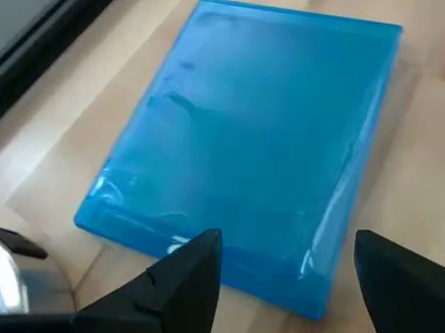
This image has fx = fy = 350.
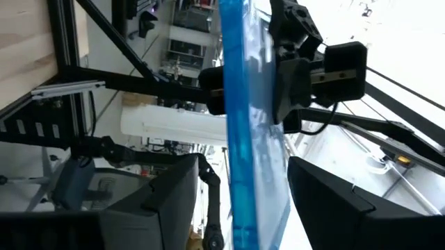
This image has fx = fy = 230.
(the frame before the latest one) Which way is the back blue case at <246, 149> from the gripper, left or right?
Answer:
It's left for the back blue case at <246, 149>.
